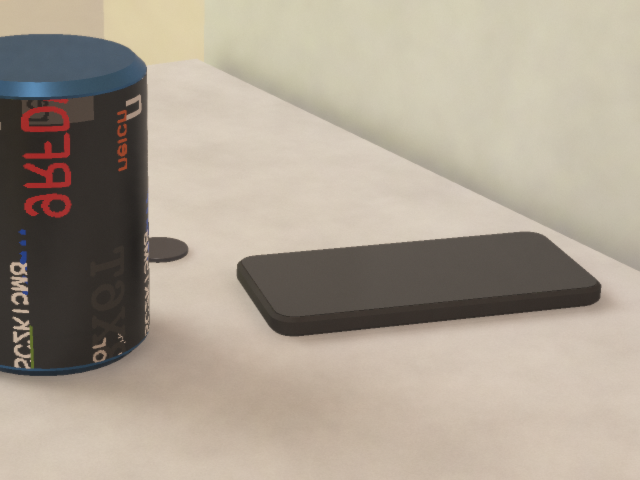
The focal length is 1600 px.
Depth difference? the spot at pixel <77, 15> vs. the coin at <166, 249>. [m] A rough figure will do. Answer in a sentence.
Relative to the coin at <166, 249>, the spot at pixel <77, 15> is further back by 4.22 m.
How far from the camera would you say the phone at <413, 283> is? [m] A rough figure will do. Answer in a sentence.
Seen from the camera, the phone at <413, 283> lies at a depth of 0.65 m.
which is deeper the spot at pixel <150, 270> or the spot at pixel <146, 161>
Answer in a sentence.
In this photo, of the spot at pixel <150, 270> and the spot at pixel <146, 161>, the more distant one is the spot at pixel <150, 270>.
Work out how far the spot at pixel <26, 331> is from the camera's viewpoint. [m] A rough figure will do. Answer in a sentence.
The spot at pixel <26, 331> has a depth from the camera of 0.57 m.
